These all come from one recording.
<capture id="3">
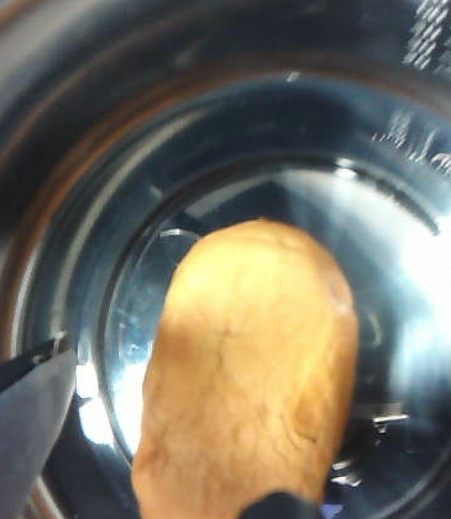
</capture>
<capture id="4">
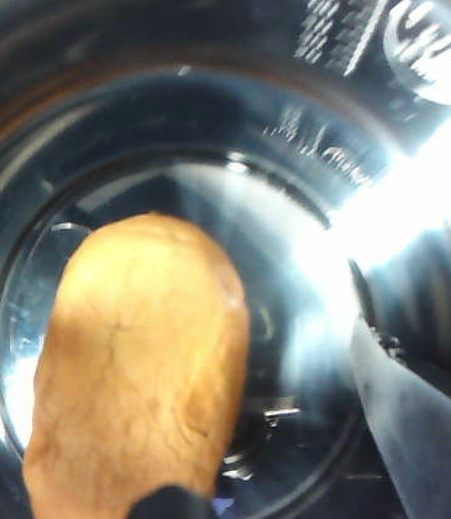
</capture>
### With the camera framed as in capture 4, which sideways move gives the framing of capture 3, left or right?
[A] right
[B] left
[B] left

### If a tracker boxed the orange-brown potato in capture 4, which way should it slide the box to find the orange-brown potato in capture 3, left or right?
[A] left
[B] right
[B] right

